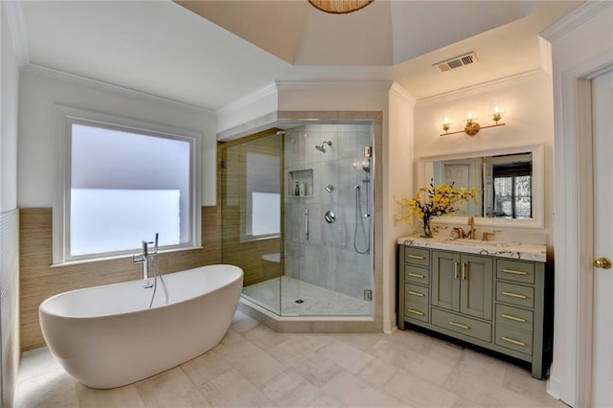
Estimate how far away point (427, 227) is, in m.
2.80
